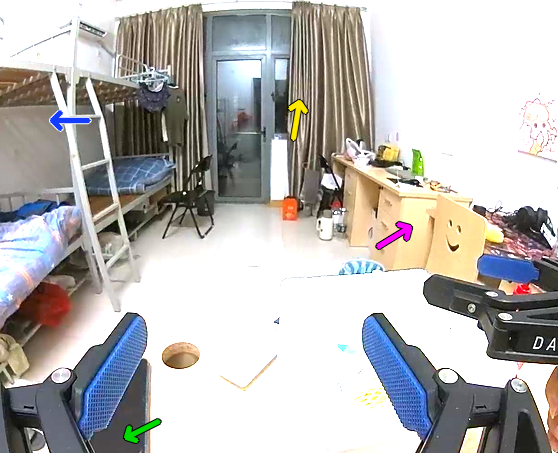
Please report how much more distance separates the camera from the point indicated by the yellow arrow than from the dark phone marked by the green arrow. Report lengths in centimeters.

approximately 303 cm

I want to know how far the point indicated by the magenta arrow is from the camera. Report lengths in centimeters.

approximately 158 cm

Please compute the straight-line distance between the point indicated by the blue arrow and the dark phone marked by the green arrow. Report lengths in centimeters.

approximately 300 cm

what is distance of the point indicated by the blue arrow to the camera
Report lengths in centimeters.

approximately 202 cm

